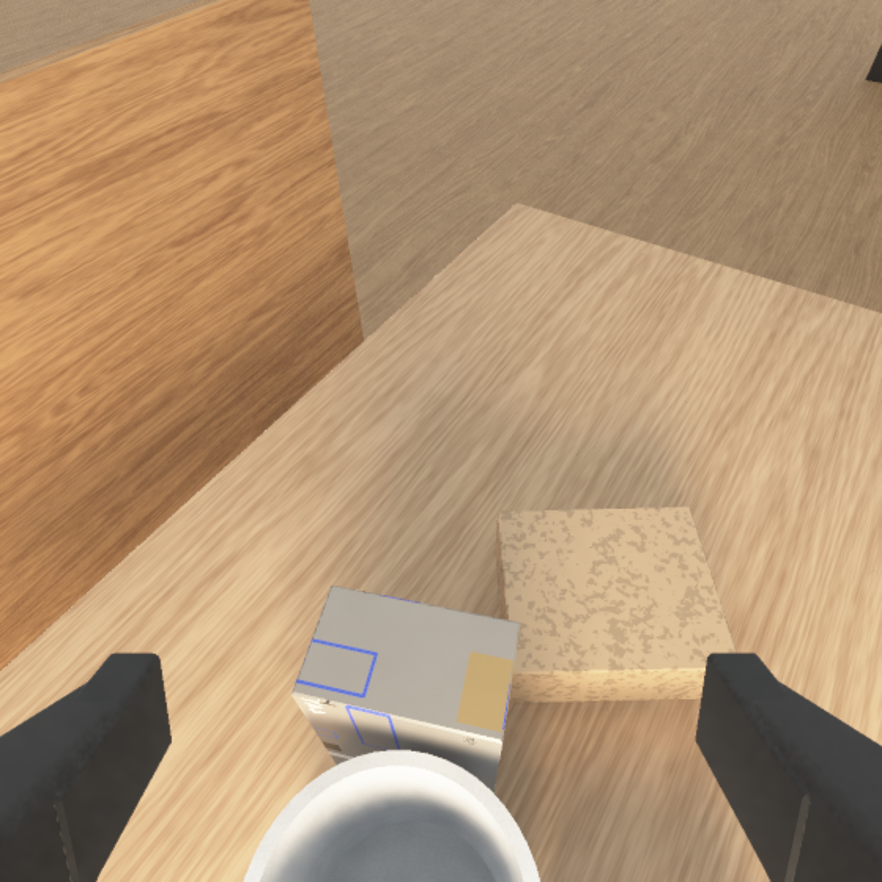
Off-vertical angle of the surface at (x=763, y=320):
90°
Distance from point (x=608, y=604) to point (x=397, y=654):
13 cm
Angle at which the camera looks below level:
50°
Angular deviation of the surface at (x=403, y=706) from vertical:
90°
